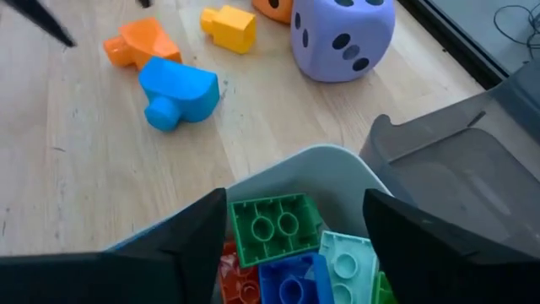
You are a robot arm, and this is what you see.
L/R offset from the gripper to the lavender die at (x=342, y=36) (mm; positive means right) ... 51
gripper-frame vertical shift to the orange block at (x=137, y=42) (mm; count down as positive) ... -64
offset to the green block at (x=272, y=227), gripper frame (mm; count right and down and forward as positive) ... [-10, 31, 24]
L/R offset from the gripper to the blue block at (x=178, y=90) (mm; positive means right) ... -87
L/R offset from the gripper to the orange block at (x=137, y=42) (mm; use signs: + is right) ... -136
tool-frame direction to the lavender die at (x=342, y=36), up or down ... up
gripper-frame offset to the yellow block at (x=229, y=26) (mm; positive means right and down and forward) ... [-53, -80, 207]
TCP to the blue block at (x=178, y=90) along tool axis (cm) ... 13
